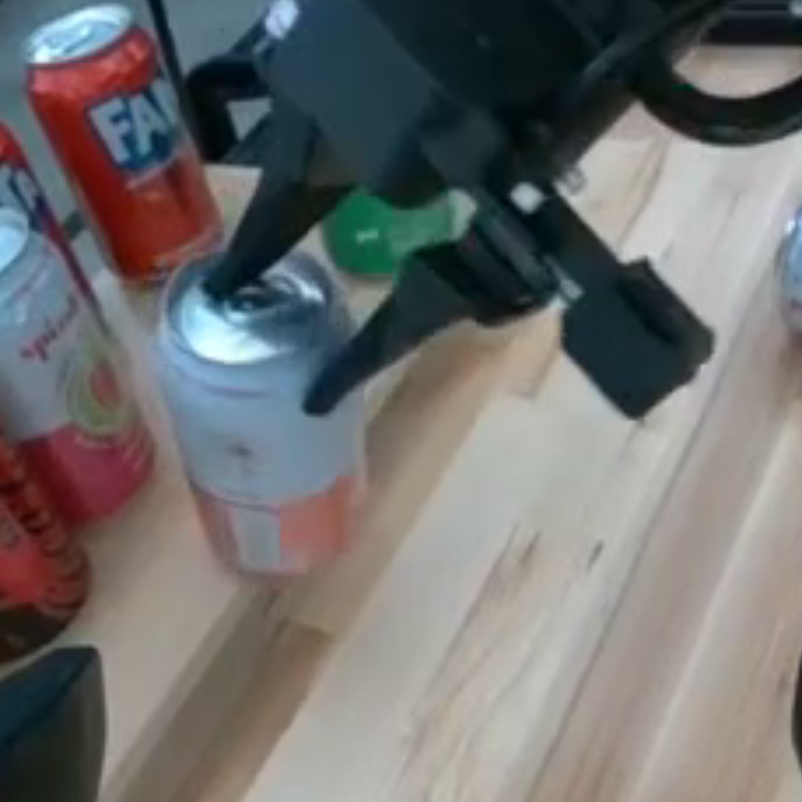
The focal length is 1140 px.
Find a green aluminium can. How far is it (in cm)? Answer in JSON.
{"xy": [372, 232], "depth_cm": 52.4}
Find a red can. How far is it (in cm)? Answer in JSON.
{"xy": [99, 89], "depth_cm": 50.7}
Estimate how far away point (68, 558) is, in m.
0.429
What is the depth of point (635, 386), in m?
0.281
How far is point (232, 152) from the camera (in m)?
0.718
